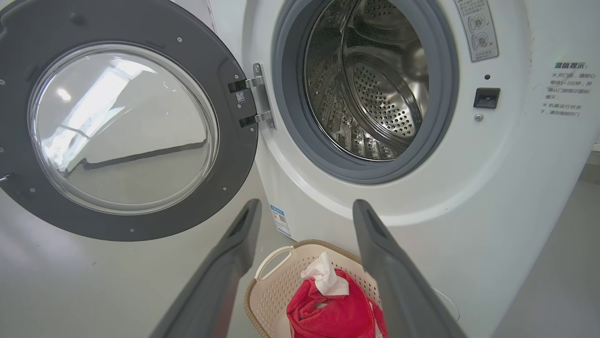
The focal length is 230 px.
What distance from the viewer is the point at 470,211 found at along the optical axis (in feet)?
0.972

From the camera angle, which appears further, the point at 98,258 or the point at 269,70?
the point at 98,258

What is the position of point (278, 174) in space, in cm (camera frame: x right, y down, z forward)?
(-5.3, -3.4, 58.7)

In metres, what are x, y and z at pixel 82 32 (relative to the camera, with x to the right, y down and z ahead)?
(-0.325, -0.232, 0.325)

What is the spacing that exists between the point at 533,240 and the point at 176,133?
56.6cm

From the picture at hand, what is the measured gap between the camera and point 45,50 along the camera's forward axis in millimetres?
313

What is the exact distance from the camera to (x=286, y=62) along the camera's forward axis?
43.4 centimetres

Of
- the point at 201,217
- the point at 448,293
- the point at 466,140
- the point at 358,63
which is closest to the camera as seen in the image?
the point at 466,140

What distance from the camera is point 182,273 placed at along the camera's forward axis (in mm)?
731

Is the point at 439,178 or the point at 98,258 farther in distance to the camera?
the point at 98,258

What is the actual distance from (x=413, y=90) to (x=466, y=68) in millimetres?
425

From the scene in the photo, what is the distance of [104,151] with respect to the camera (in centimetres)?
39.1

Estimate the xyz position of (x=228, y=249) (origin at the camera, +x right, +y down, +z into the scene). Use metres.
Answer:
(-0.024, 0.021, 0.078)

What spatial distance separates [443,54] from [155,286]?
35.09 inches

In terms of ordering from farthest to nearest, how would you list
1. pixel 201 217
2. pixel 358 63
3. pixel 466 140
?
pixel 358 63 → pixel 201 217 → pixel 466 140

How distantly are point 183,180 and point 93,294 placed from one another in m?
0.576

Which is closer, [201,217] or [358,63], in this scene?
[201,217]

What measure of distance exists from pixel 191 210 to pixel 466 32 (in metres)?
0.536

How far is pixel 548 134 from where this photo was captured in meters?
0.208

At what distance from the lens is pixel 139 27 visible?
35.6 centimetres

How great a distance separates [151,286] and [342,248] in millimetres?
615

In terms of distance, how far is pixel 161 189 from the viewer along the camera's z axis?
46.1 centimetres

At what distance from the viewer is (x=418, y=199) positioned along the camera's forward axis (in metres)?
0.360
